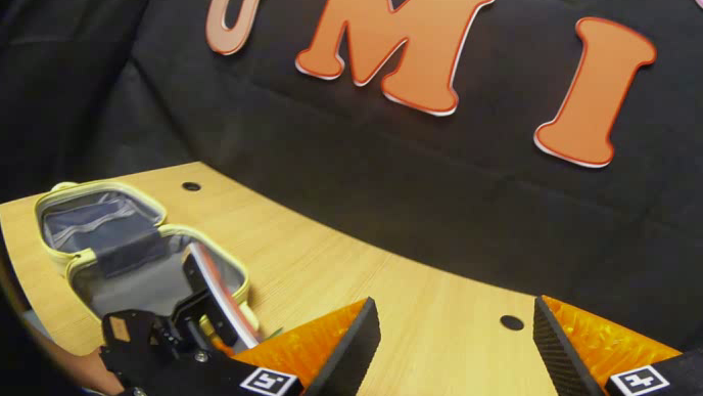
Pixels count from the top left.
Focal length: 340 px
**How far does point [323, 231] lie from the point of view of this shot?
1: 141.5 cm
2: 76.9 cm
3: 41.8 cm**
2

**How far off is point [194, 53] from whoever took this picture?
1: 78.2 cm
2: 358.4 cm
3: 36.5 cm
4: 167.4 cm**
1

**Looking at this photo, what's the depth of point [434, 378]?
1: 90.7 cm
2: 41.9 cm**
2

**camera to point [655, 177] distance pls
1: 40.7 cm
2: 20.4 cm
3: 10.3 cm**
1

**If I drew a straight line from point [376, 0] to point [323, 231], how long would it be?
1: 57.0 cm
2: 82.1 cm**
1

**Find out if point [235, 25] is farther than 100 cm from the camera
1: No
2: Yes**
1

